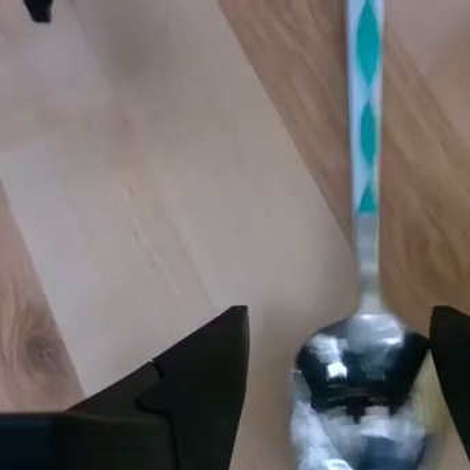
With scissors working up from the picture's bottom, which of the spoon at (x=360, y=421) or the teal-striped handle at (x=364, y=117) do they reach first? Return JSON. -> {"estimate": "the spoon"}
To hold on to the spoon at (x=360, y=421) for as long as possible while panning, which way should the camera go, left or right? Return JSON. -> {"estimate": "right"}
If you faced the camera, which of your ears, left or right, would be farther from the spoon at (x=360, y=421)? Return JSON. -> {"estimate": "right"}
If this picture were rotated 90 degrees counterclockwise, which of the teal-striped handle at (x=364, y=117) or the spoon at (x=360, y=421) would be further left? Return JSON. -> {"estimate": "the teal-striped handle"}
